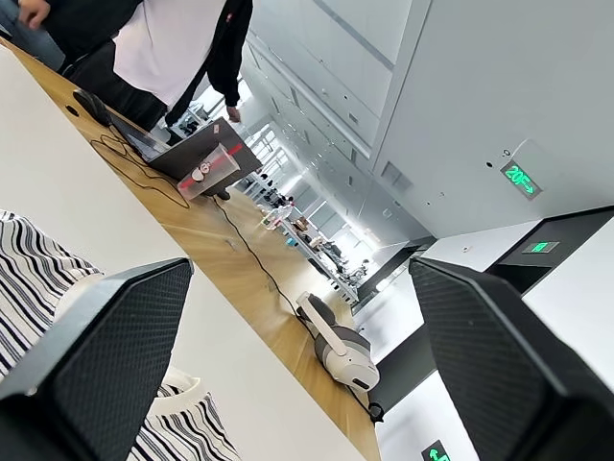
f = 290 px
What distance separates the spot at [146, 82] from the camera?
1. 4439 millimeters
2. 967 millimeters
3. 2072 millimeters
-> 2
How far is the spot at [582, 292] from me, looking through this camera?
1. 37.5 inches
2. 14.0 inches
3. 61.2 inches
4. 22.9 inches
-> 3
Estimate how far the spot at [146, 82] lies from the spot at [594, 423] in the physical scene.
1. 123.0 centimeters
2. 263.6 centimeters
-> 1
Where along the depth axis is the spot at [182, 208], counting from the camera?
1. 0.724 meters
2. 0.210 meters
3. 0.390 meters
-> 1
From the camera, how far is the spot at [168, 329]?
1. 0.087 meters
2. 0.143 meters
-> 1
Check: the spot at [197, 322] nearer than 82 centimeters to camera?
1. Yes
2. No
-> 1
